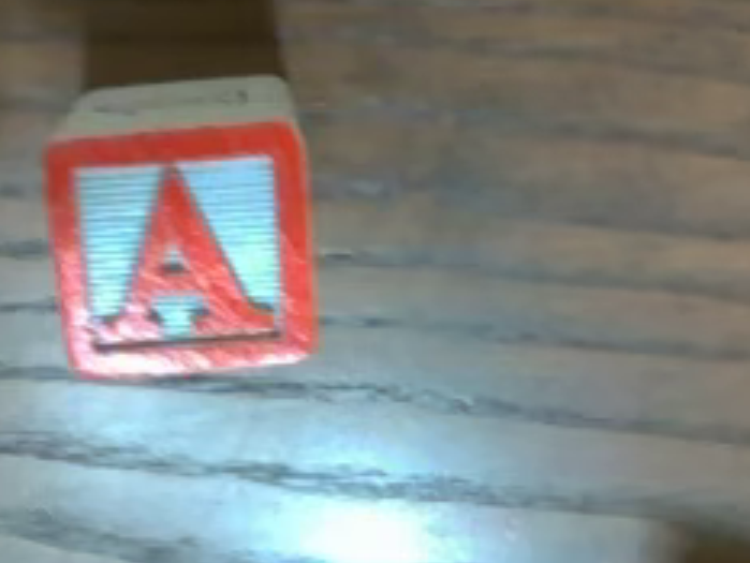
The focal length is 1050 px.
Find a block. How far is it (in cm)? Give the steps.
Location: (178, 168)
Opposite edges: (53, 239), (307, 218)
Apparent size = √((307 − 53)² + (239 − 218)²) = 255 px
Actual size ≈ 2.9 cm
Depth = focal length × actual size ÷ apparent size = 1050 × 2.9 ÷ 255 = 11.9 cm
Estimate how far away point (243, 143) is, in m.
0.118
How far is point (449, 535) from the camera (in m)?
0.168
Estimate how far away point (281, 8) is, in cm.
14.5
